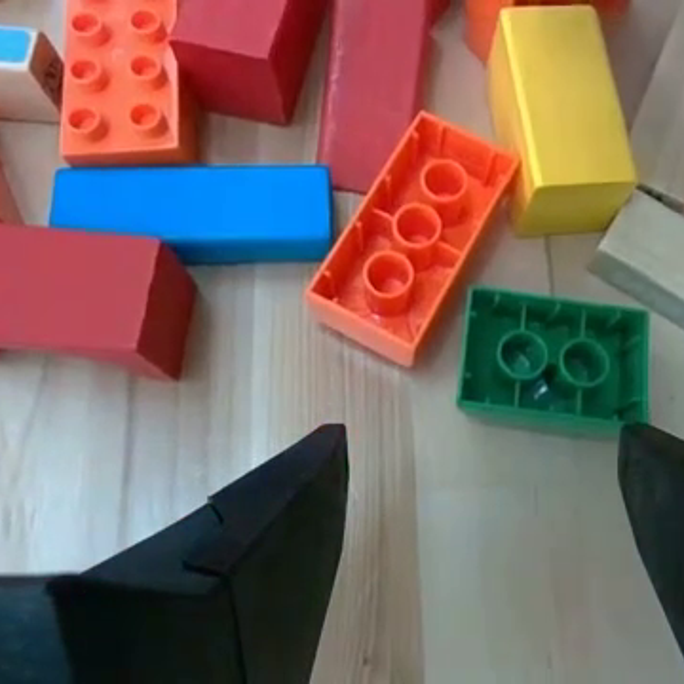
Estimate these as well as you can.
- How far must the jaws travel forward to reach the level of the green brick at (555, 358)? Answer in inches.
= 2.0
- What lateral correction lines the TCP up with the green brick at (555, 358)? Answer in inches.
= 0.9 right
